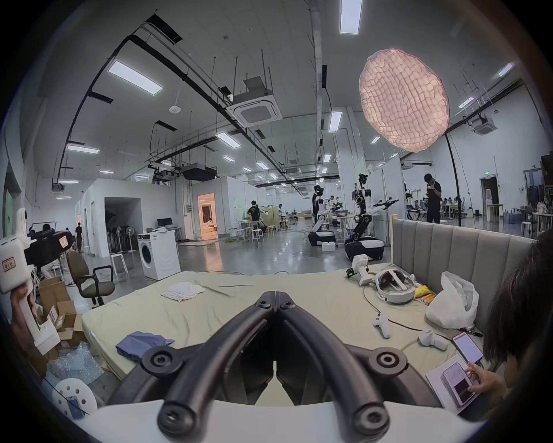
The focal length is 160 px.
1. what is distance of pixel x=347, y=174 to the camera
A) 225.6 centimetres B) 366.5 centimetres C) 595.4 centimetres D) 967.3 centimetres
C
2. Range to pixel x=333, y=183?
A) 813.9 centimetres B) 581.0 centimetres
A
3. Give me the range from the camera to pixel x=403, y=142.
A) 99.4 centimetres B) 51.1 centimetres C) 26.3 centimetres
A
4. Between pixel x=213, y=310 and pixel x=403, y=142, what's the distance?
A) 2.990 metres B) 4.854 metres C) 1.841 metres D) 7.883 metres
C
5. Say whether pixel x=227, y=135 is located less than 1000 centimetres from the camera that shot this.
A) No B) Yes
B
